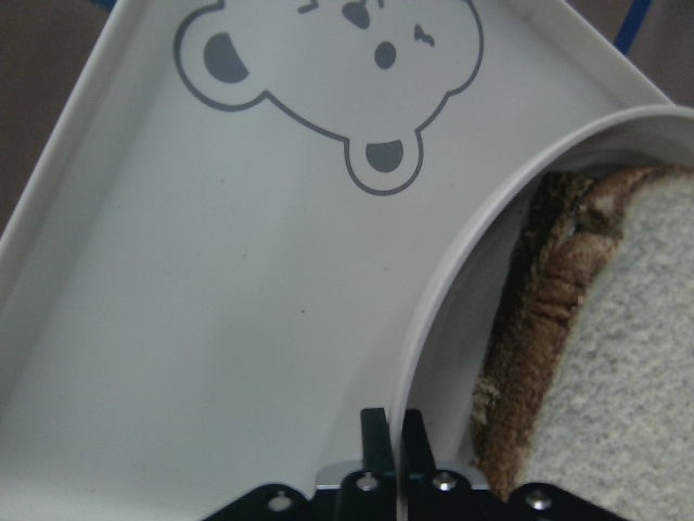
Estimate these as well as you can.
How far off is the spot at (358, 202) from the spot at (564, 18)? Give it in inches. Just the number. 5
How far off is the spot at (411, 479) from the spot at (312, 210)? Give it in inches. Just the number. 4
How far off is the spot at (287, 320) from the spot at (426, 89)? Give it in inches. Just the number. 4
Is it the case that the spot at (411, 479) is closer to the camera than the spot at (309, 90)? yes
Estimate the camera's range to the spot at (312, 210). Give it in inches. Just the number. 8
